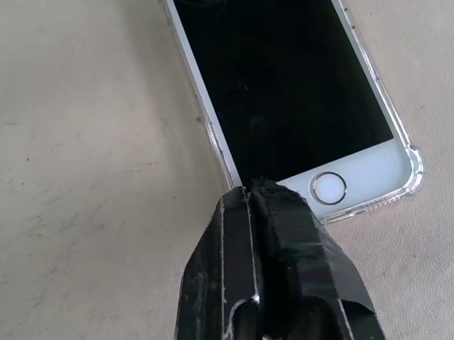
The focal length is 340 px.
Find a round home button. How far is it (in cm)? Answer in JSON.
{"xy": [329, 187], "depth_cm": 10.5}
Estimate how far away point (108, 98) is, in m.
0.119
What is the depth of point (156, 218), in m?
0.109
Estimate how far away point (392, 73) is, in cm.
11.7
